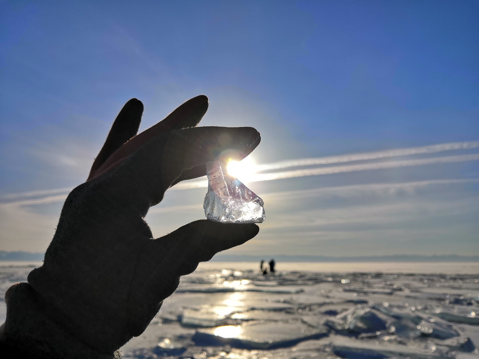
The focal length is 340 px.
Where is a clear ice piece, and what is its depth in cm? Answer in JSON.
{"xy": [230, 198], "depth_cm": 19.6}
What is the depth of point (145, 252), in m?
0.157
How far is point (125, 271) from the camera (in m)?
0.152
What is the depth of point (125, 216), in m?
0.158
